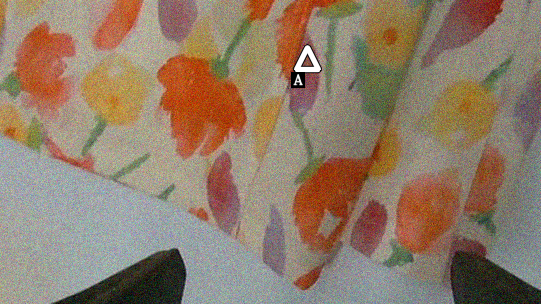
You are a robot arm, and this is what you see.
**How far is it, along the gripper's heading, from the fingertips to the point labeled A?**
83 mm

